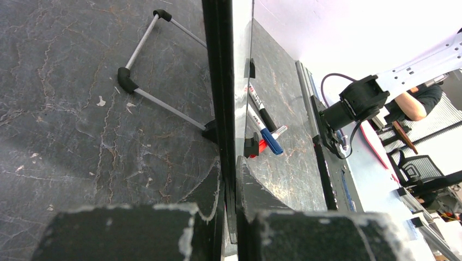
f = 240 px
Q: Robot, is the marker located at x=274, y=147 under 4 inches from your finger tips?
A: No
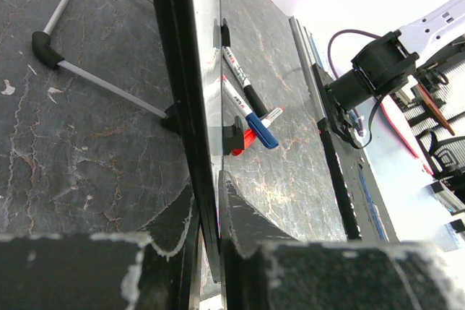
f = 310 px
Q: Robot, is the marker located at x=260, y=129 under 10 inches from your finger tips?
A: Yes
